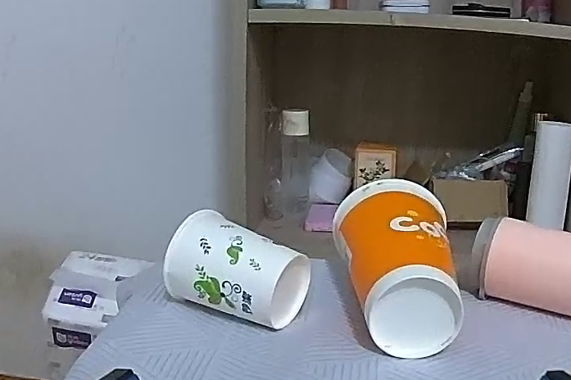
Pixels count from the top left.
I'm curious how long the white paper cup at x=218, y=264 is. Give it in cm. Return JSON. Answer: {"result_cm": 10.4}
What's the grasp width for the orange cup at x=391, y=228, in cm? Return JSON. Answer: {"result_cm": 6.9}
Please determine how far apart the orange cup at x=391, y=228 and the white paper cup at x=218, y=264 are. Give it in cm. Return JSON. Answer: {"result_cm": 12.2}
